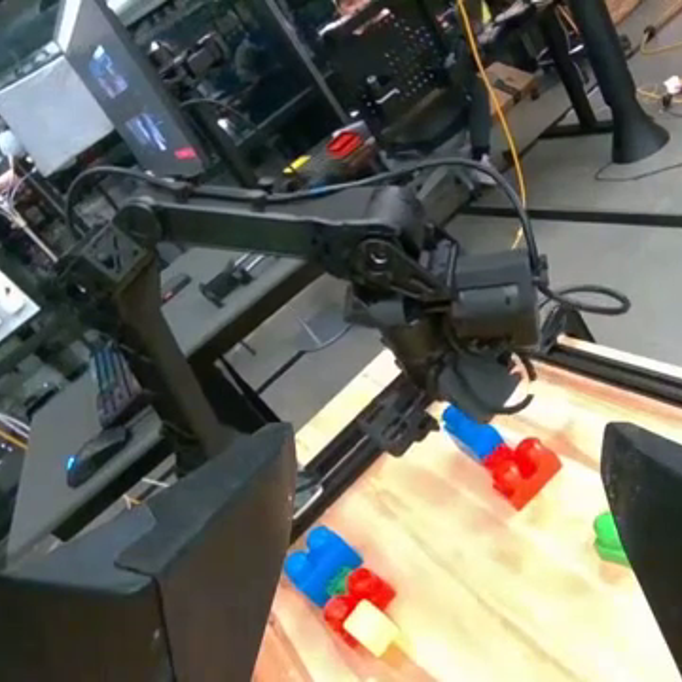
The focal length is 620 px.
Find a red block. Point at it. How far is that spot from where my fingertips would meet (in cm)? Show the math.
Where the fingertips would meet: pixel (458, 446), depth ≈ 10.9 cm
Red block: pixel (523, 466), depth ≈ 58.5 cm
Forward = object depth − fingertip depth = 58.5 − 10.9 = 47.6 cm
Right of the fingertips ≈ 10.9 cm
Down from the fingertips ≈ 10.0 cm
Distance = √(forward² + right² + down²) = √(47.6² + 10.9² + 10.0²) = 49.8 cm
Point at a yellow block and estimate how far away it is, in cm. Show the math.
Position in the image: (372, 628)
Opposite edges: (353, 612), (389, 643)
Apparent span = √((389 − 353)² + (643 − 612)²) = 48 px
True span ≈ 4.1 cm
Depth = focal length × true span / apparent span = 620 × 4.1 / 48 = 53.0 cm
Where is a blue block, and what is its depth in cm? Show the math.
Position in the image: (313, 565)
Opposite edges: (299, 588), (342, 540)
Apparent span = √((342 − 299)² + (588 − 540)²) = 64 px
True span ≈ 6.2 cm
Depth = focal length × true span / apparent span = 620 × 6.2 / 64 = 60.1 cm
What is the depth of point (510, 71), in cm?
427.0
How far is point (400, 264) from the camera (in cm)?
44.4
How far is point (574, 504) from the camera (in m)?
0.555
